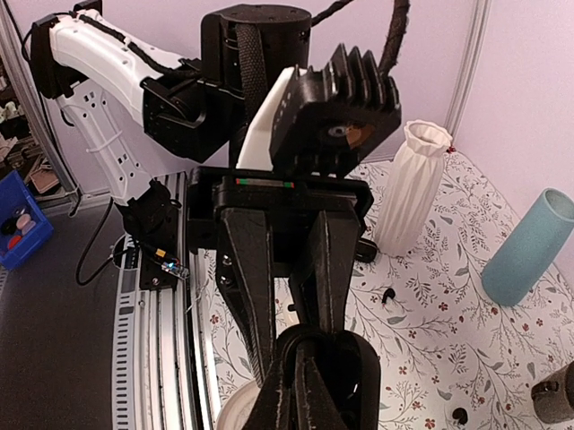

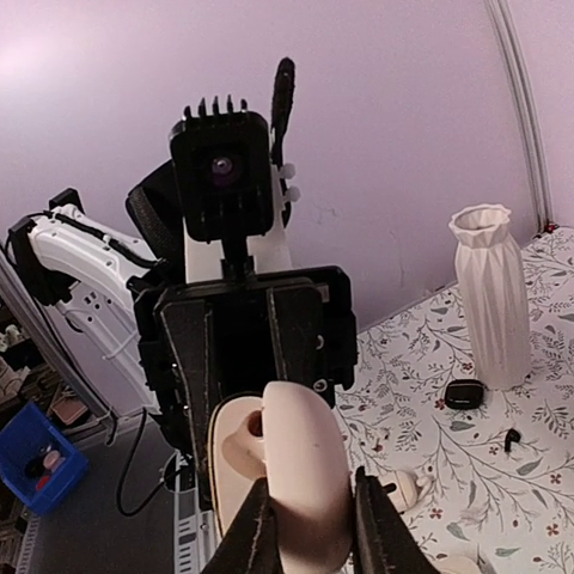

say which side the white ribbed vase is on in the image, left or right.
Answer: right
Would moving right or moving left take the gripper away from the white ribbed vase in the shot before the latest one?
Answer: left
